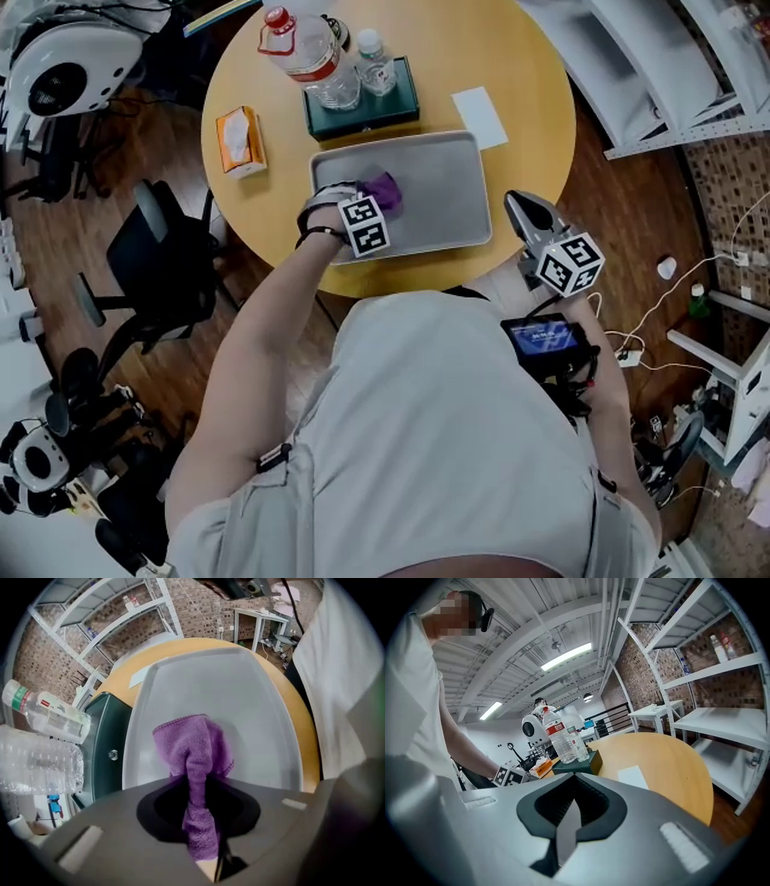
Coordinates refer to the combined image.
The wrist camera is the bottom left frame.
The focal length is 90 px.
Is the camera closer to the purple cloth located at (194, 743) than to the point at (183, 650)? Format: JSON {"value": true}
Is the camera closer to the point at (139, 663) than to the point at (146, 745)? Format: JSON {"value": false}
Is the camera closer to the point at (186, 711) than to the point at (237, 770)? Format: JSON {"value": false}
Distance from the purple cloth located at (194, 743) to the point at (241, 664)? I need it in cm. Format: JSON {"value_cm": 20.0}
